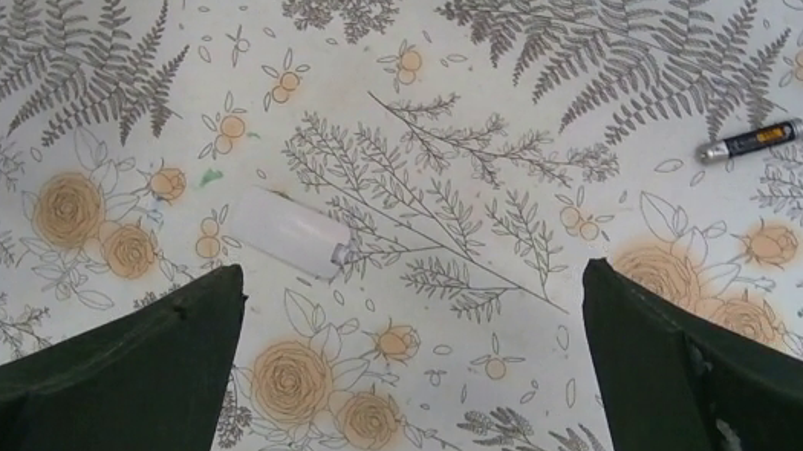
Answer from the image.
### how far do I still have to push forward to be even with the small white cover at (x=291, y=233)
roughly 91 mm

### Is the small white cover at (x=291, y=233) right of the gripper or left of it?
left

